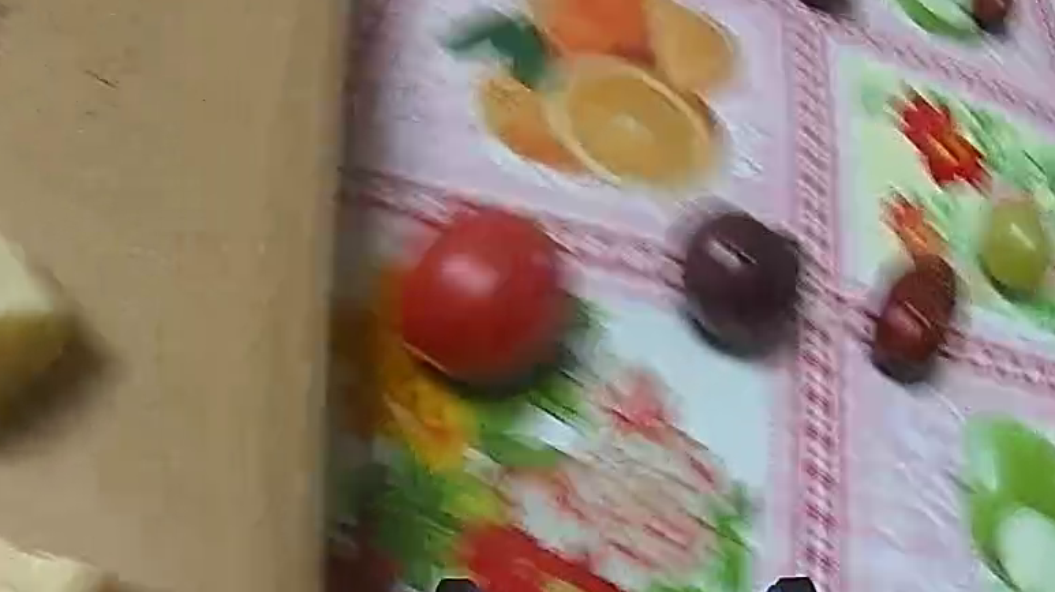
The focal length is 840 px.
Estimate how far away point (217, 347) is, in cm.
13.9
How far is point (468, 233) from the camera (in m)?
0.142
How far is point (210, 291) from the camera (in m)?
0.143
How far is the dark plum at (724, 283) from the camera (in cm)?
17.4
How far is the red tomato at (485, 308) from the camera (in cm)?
14.9
